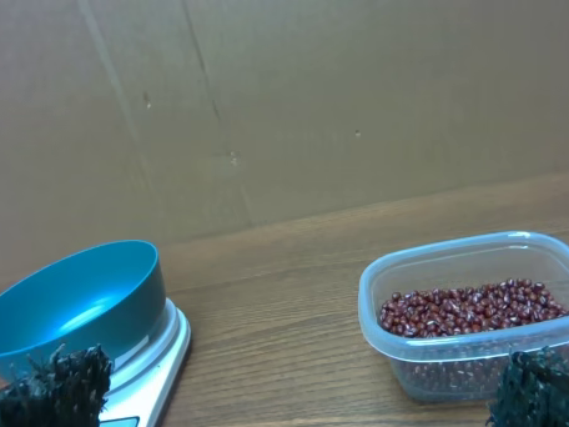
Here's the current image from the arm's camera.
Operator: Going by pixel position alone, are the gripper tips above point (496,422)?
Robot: Yes
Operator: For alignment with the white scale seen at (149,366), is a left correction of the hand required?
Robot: Yes
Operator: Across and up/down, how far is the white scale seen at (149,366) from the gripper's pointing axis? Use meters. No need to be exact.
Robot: Left: 0.14 meters and down: 0.19 meters
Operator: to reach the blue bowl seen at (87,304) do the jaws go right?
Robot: No
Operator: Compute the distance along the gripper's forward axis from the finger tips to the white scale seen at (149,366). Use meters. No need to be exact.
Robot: 0.20 meters
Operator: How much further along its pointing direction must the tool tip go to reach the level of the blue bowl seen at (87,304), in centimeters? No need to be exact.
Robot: 29 centimeters
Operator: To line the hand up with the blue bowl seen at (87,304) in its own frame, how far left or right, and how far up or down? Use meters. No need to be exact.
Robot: Left: 0.24 meters and down: 0.19 meters
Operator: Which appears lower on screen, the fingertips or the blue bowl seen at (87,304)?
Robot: The fingertips
